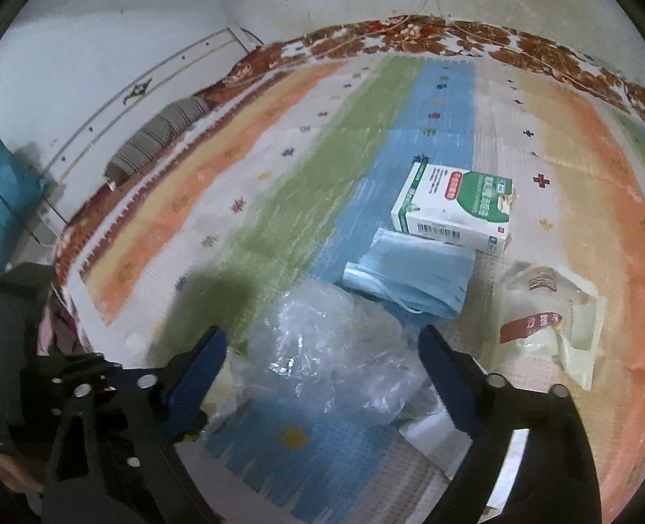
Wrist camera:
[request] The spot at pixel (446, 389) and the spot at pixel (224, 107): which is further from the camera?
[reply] The spot at pixel (224, 107), it's more distant.
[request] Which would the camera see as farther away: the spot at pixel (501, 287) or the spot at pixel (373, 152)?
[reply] Farther: the spot at pixel (373, 152)
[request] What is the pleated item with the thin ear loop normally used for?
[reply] Covering the nose and mouth
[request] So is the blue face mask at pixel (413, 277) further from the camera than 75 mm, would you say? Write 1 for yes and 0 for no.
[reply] 1
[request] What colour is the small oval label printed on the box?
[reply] Red
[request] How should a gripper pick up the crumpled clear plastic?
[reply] Pinch a raised fold gently
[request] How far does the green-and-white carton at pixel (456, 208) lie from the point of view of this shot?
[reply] About 185 mm.
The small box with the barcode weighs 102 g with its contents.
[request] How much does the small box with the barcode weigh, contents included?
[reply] 102 g
